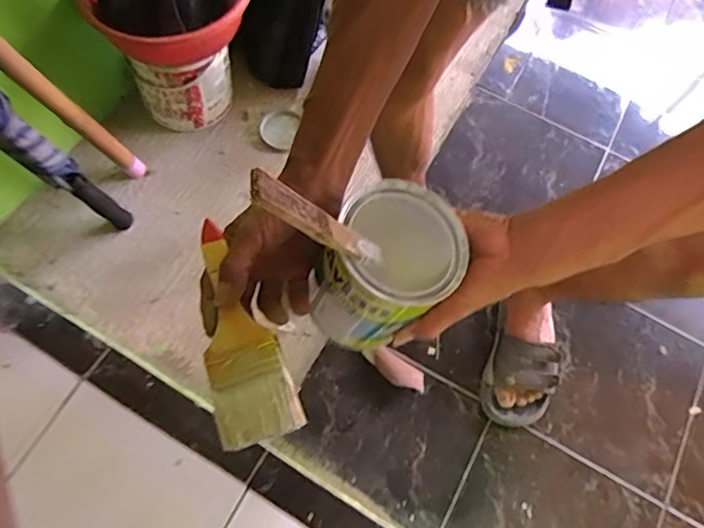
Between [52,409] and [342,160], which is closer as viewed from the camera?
[342,160]

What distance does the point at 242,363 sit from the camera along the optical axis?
1.391ft

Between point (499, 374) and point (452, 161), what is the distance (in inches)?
16.81

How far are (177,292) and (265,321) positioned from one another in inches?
22.22

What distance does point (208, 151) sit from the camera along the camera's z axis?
109.0 cm

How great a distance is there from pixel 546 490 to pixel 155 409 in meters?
0.624

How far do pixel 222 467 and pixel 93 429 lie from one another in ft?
0.675

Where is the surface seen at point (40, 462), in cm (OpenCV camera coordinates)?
(-45.6, 29.1, 82.5)

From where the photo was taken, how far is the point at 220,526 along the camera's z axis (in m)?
0.823

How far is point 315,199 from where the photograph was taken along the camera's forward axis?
45.6cm

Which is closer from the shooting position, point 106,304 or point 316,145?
point 316,145

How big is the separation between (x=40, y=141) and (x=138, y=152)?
31.6cm

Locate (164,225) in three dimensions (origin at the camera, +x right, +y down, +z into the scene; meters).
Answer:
(-0.338, -0.070, 1.023)

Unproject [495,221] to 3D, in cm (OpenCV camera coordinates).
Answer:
(11.4, -3.4, 46.1)

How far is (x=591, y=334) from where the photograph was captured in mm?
1028

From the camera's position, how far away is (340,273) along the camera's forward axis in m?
0.433

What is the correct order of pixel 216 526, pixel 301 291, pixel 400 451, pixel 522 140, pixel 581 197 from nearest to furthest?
1. pixel 581 197
2. pixel 301 291
3. pixel 216 526
4. pixel 400 451
5. pixel 522 140

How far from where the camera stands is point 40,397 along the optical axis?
865 millimetres

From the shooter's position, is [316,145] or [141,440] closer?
[316,145]

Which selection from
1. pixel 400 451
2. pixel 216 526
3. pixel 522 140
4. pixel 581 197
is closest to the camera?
pixel 581 197

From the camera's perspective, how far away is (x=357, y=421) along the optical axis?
0.925 meters

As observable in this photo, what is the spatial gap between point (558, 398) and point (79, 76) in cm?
98.5

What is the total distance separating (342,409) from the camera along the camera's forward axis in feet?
3.041
